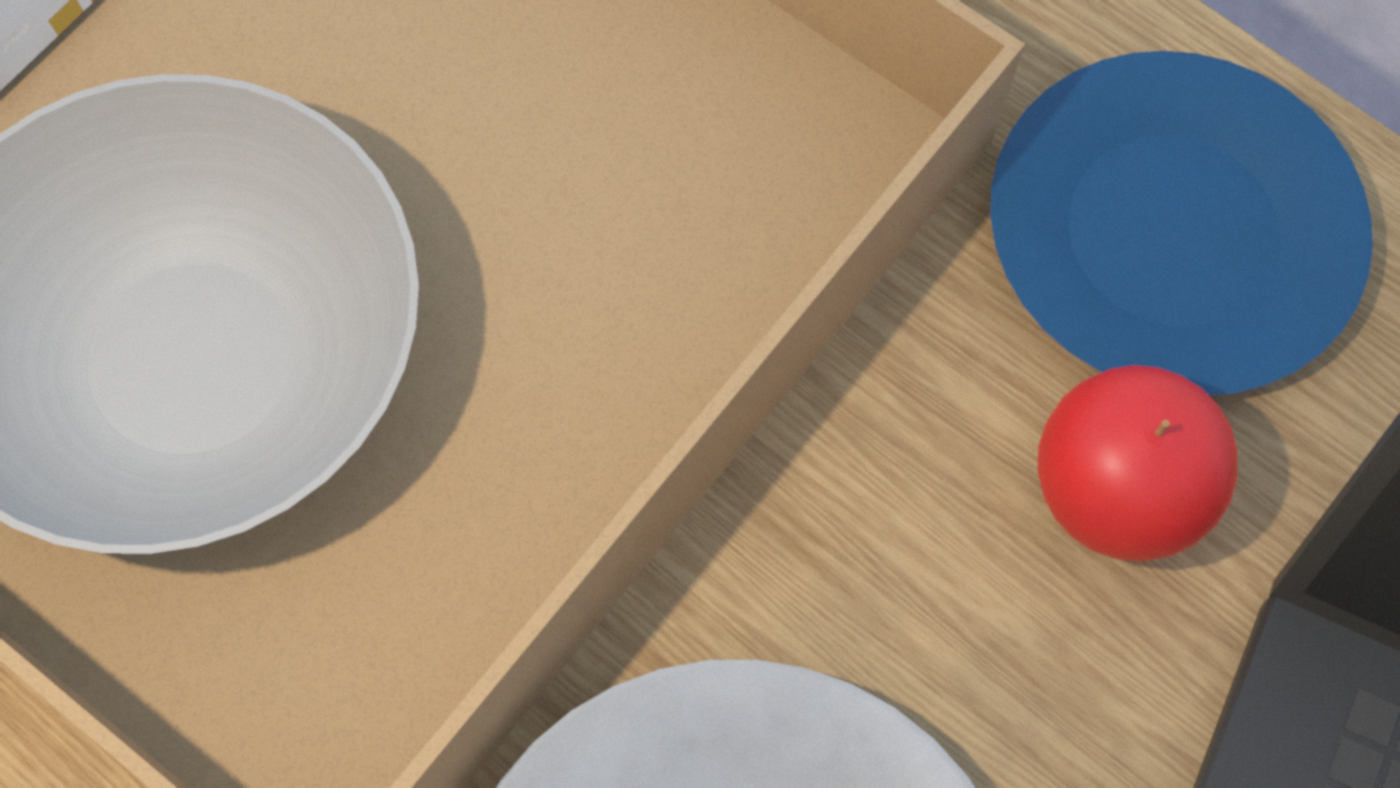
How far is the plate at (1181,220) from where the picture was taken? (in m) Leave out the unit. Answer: 0.753
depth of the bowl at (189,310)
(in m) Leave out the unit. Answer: 0.729
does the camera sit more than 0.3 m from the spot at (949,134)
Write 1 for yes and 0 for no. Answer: 1
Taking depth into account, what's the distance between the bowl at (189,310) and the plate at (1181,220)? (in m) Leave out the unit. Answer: 0.395
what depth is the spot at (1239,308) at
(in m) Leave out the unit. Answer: 0.740
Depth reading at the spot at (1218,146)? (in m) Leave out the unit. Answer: 0.765
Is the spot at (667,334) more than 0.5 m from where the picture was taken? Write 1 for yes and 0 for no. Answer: 1
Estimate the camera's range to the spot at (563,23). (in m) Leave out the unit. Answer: 0.782
